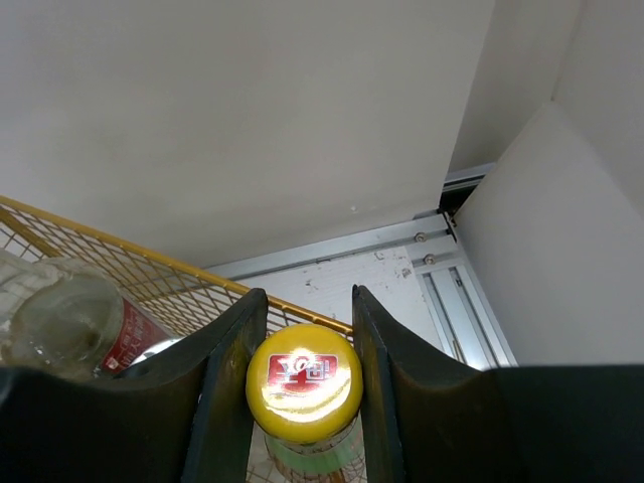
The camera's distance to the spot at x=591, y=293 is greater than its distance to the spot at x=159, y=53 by 0.045 m.
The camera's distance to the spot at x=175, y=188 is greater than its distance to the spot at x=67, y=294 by 0.156 m.
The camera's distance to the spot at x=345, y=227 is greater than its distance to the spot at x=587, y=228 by 0.164 m.
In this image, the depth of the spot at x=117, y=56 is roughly 0.242 m.
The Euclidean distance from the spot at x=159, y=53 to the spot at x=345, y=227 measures 0.265 m.
